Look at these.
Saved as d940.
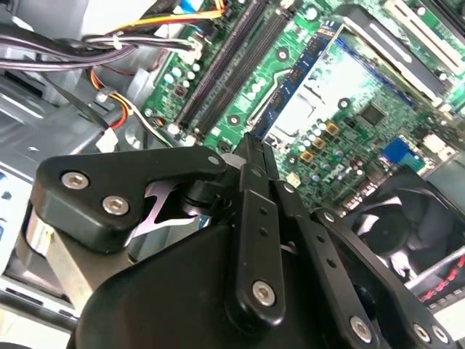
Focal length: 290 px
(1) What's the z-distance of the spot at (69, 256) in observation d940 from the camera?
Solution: Around 2.7 inches.
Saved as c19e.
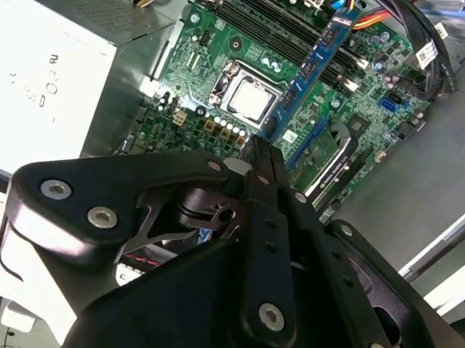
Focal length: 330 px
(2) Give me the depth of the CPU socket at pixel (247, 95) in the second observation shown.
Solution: Around 12.8 inches.
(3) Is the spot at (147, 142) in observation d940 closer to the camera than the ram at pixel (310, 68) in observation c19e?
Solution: No.
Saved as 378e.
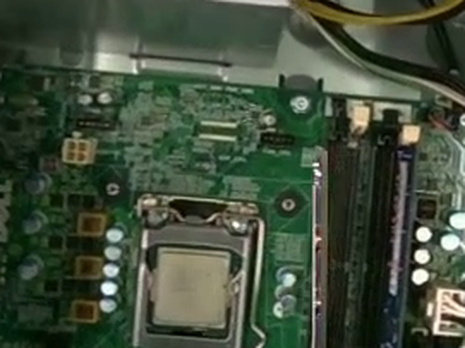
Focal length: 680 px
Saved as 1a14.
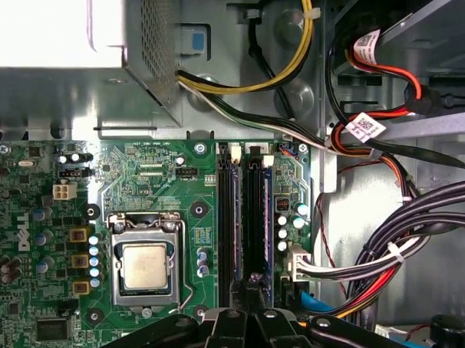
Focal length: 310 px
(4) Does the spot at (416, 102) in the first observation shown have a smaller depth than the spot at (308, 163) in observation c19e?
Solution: Yes.
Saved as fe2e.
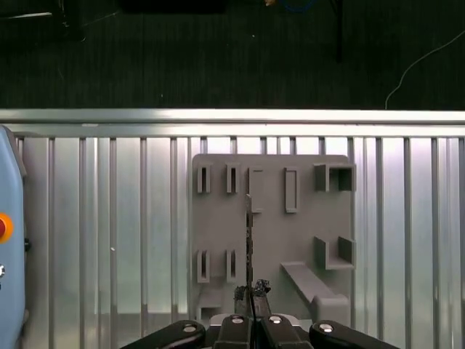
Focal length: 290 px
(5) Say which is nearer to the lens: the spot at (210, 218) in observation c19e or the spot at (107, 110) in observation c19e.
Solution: The spot at (210, 218) in observation c19e.
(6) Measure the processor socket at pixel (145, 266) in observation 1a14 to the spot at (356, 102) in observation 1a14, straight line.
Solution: Around 7.6 inches.
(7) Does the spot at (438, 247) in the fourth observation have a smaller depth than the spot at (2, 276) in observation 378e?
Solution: Yes.
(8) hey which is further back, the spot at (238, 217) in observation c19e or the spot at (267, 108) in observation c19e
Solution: The spot at (267, 108) in observation c19e.
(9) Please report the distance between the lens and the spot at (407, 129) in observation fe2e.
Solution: Around 15.5 inches.
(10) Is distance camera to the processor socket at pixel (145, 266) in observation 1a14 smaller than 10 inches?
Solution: Yes.
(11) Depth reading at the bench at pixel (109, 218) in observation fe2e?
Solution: Around 14.7 inches.
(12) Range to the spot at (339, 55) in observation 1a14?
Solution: Around 7.8 inches.
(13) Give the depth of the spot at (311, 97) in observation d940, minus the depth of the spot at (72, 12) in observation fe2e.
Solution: -35.2 inches.
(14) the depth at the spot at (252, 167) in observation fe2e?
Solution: Around 14.4 inches.
